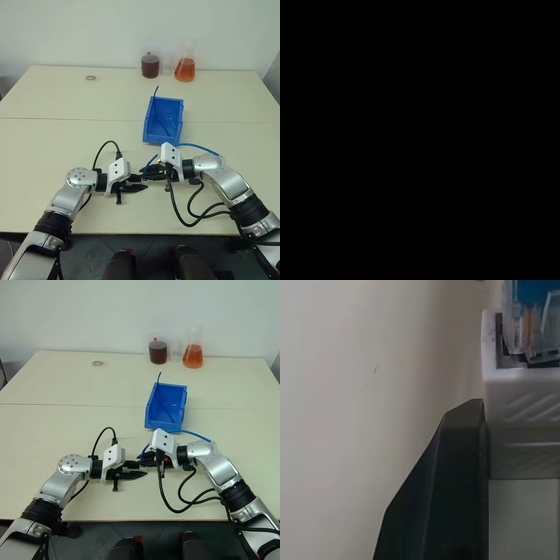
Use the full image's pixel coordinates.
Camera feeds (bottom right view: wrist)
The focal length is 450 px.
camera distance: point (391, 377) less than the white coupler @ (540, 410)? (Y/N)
N
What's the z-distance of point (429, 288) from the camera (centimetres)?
14.2 centimetres
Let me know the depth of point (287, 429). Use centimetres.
11.7 centimetres
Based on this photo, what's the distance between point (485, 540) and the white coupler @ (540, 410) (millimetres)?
24 millimetres
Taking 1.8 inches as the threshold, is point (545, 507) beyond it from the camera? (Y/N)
Y
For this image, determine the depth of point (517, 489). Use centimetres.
9.6 centimetres
